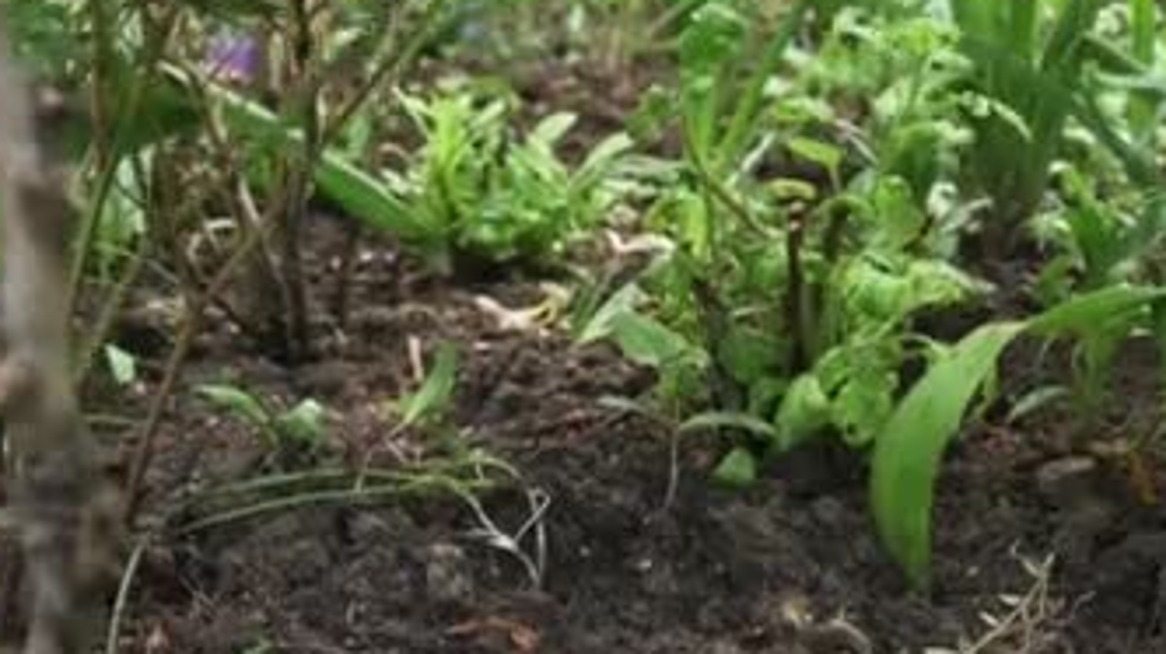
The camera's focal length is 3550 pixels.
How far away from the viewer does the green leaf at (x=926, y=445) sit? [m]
About 1.743 m from the camera.
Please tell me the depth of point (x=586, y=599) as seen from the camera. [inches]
Close to 69.2 in.
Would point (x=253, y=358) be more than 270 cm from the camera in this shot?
no
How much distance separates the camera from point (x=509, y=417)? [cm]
The depth is 189.8 cm.
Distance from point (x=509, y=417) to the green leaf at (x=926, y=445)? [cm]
My estimate is 26.5 cm.
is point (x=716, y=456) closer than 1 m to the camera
no
